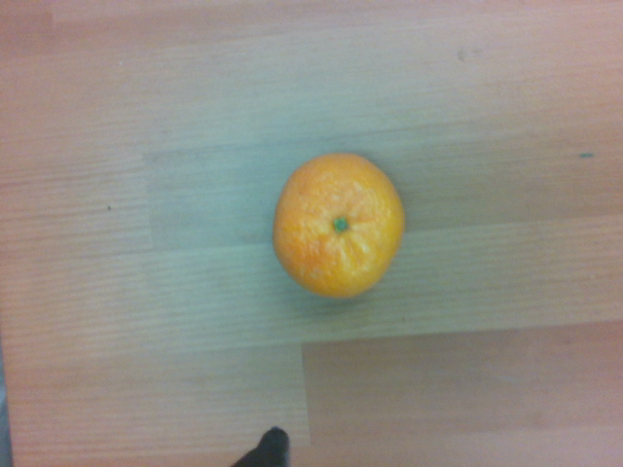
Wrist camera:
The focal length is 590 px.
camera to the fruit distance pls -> ~22.1cm
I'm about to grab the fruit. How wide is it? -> ~5.1cm
